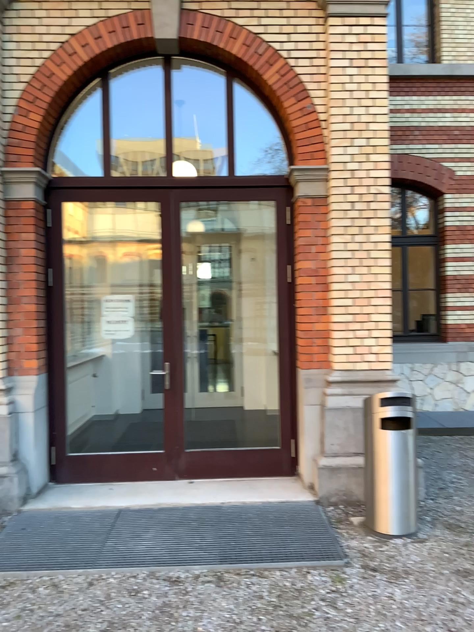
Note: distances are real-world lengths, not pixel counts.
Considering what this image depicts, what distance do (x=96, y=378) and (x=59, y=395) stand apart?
380mm

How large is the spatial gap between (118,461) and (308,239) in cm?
270

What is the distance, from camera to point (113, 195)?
16.1 feet

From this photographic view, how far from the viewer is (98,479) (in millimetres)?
4758

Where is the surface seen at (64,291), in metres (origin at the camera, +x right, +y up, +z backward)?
(-1.55, 0.16, -4.73)

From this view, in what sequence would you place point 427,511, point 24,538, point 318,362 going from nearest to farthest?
point 24,538 → point 427,511 → point 318,362

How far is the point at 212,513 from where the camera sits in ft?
13.4

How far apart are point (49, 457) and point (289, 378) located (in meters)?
2.30

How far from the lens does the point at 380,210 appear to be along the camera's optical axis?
15.1 feet

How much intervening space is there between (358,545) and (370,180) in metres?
2.95

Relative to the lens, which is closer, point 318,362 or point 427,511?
point 427,511

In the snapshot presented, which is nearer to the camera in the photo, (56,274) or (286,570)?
(286,570)

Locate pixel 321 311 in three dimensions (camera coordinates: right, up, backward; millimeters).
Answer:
(754, -18, -4660)

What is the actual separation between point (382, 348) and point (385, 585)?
6.60 feet

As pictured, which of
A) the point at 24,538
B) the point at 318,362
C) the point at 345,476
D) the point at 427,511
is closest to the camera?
the point at 24,538

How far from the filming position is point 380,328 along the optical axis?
15.0 feet

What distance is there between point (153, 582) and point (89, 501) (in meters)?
1.39

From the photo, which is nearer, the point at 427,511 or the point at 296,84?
the point at 427,511

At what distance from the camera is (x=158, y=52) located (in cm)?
472

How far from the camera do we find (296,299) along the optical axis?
15.9ft

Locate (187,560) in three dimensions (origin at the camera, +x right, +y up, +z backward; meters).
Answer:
(-0.31, -1.60, -3.35)

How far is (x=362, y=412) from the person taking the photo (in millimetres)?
4441

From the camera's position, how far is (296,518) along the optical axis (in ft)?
13.0
